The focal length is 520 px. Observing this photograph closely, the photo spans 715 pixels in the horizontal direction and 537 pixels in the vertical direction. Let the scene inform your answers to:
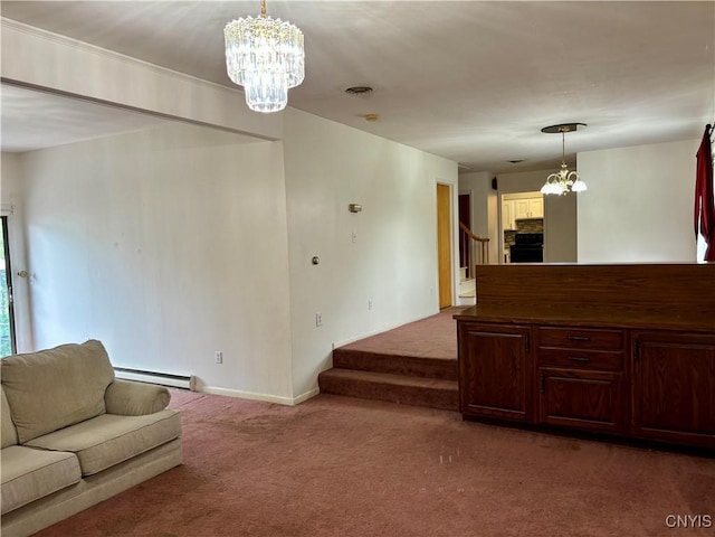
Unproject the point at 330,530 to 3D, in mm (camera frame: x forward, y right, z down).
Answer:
(2688, -142, 1355)

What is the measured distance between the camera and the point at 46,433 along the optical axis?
314 centimetres

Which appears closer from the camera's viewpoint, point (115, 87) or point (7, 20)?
point (7, 20)

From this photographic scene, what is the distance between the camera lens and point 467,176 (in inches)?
403

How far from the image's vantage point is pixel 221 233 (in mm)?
5043

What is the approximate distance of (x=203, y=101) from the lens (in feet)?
12.7

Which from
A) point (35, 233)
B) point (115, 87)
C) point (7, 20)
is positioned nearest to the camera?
point (7, 20)

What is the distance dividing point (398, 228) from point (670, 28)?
3.89m

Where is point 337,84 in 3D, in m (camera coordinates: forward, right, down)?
(3.98, -0.15, -1.41)

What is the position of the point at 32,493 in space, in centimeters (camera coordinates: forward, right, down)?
(266, -166, 115)

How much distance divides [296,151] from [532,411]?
2.98m

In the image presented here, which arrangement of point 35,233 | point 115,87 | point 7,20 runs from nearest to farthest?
1. point 7,20
2. point 115,87
3. point 35,233

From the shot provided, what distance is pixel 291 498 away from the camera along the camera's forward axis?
120 inches

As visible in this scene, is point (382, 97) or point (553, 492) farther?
point (382, 97)

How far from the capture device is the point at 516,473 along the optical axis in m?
3.28

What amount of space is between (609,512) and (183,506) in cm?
236

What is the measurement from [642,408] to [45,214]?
6695 mm

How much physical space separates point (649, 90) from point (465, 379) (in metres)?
2.89

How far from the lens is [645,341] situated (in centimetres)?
348

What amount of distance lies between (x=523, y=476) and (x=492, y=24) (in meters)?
2.71

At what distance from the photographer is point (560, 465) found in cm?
337

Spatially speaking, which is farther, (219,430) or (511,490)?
(219,430)

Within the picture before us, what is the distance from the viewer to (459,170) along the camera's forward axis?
984cm
